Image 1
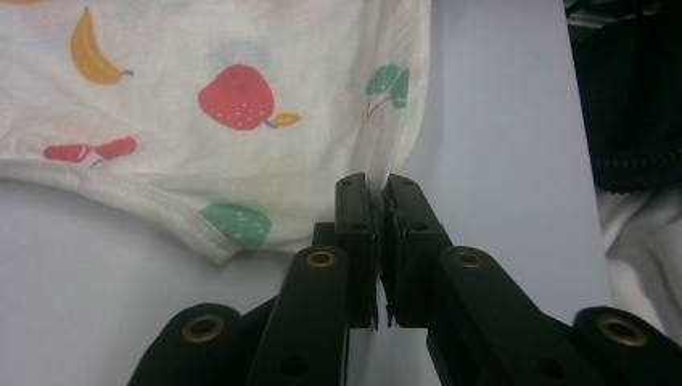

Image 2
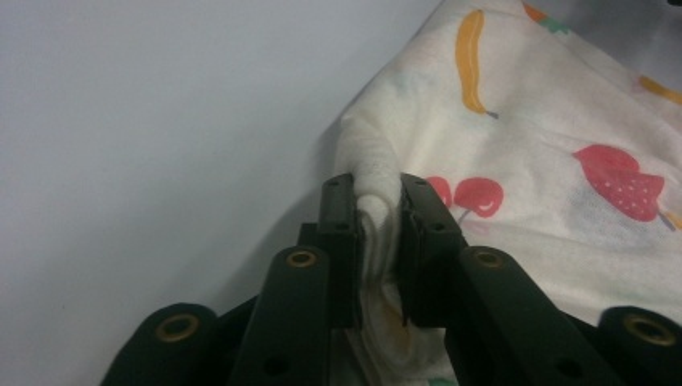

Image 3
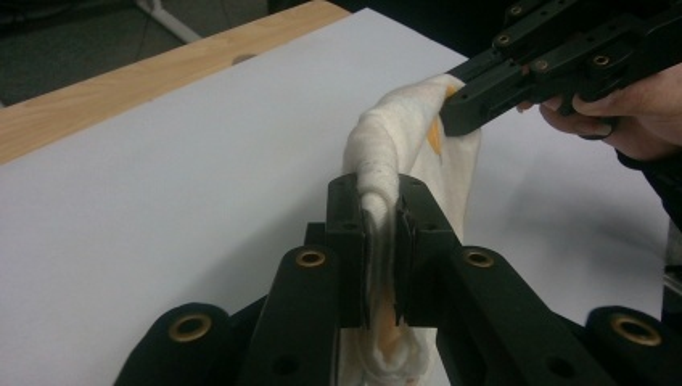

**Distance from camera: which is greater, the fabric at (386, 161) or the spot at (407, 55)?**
spot at (407, 55)

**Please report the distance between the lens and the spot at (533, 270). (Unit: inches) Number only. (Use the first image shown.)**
5

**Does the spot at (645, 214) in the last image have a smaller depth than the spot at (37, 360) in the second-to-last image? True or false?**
false

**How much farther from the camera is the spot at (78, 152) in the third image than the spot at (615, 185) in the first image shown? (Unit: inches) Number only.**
5

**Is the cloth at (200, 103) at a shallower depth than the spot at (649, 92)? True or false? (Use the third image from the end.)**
true

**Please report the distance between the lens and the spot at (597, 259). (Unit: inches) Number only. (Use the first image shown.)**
5

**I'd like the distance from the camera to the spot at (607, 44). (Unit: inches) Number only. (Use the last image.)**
6

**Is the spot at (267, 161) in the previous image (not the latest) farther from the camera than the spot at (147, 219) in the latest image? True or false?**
false

